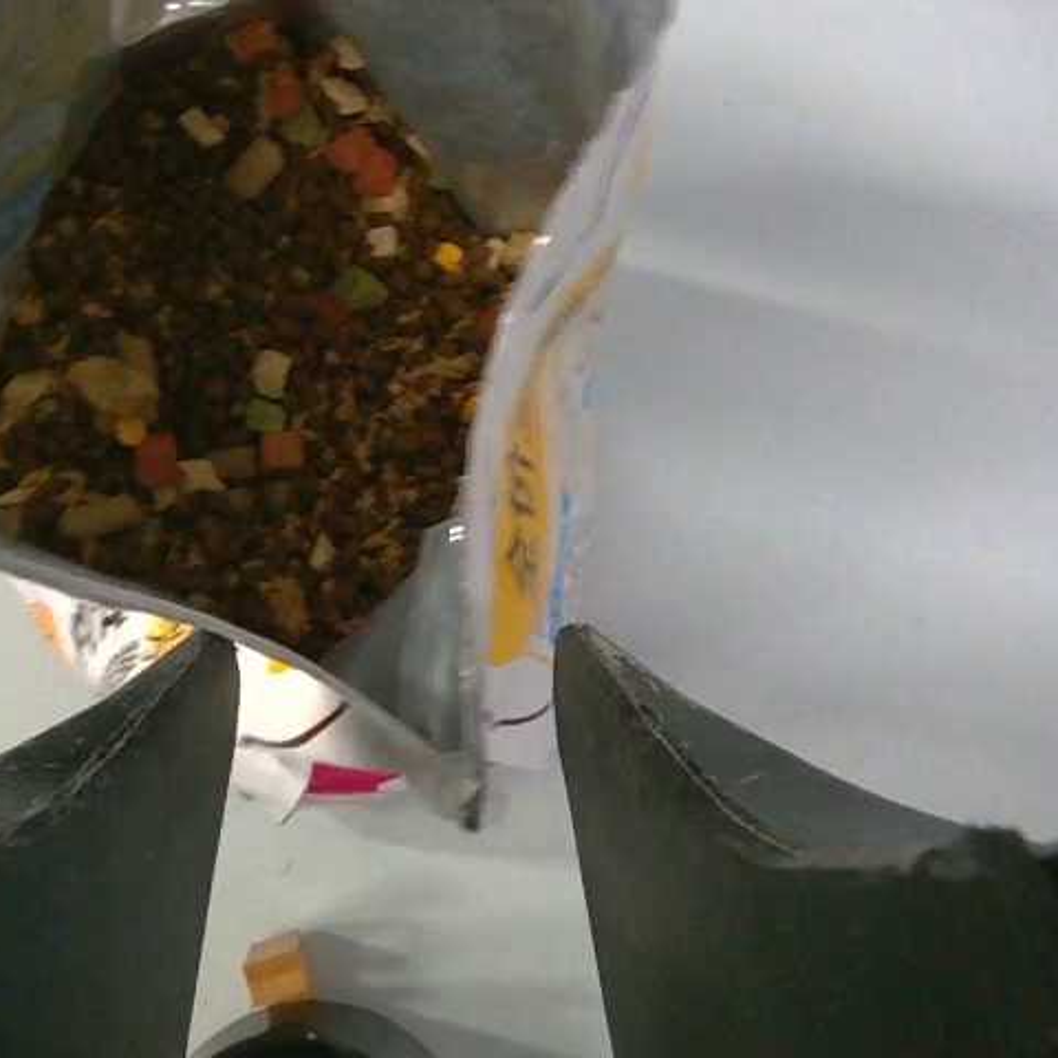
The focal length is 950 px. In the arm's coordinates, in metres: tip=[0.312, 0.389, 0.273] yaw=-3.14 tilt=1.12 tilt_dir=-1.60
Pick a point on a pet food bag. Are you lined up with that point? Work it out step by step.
Pet food bag: pixel (170, 254)
Where the gripper would land, going straight down: (359, 718)
Gap right in the picture ~ -0.064 m
Gap up in the picture ~ 0.142 m
Picture right, in the arm's axes = (cos(yaw), sin(yaw)) = (cos(-3.14), sin(-3.14)) = (-1.000, -0.002)
Picture up, in the arm's axes = (-sin(yaw), cos(yaw)) = (0.002, -1.000)
Move = gap right * picture right + gap up * picture up = -0.064 * (-1.000, -0.002) + 0.142 * (0.002, -1.000) = (0.064, -0.142) m
New position = tip + move = (0.312, 0.389) + (0.064, -0.142) = (0.376, 0.247) m
Distance to move = sqrt(0.064**2 + (-0.142)**2) = 0.156 m
Lined up (within 0.02 m)? 0.156 >= 0.02, so no
